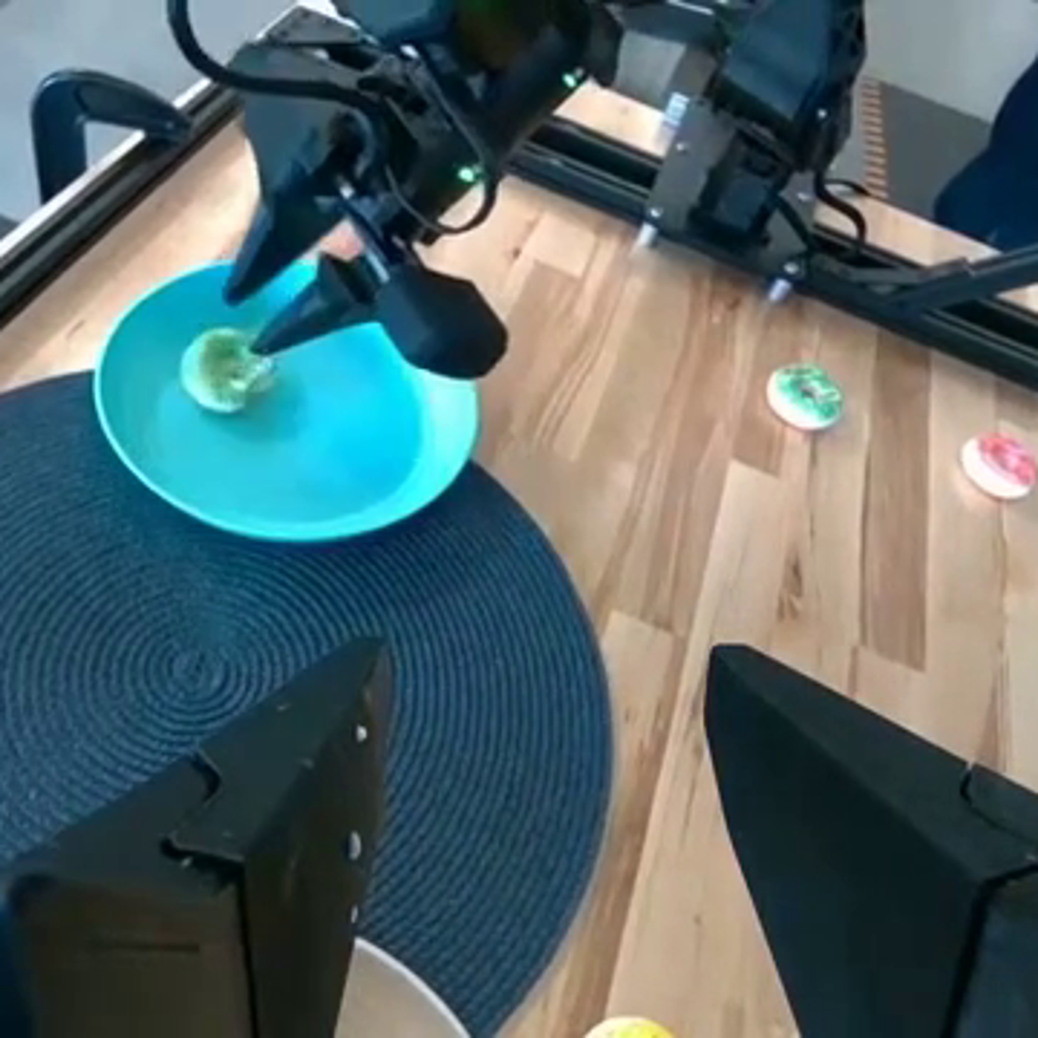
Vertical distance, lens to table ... 40 centimeters
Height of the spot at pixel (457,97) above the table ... 20 centimeters
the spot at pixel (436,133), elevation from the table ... 18 centimeters
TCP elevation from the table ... 30 centimeters
